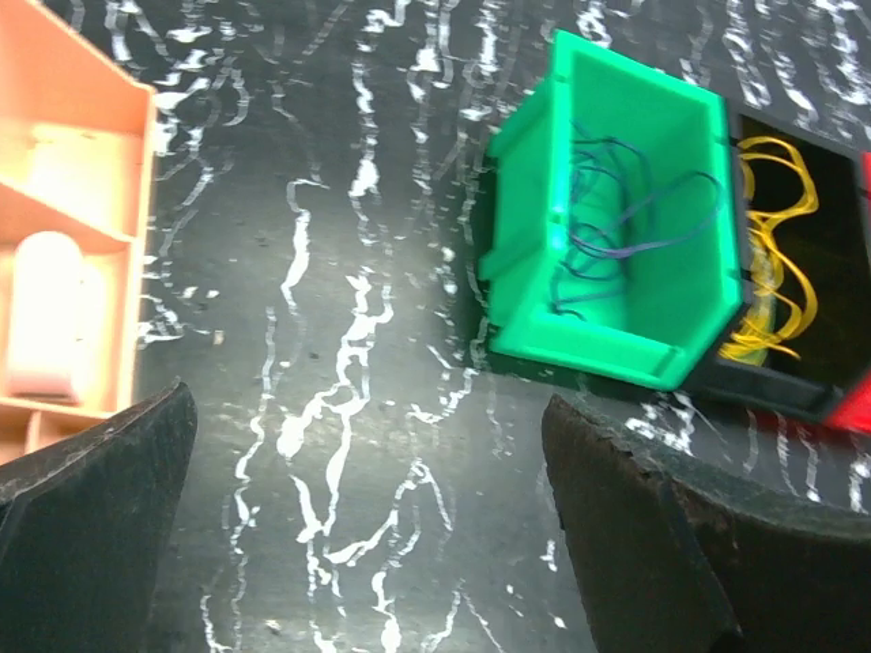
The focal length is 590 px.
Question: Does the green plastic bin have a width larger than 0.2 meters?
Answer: no

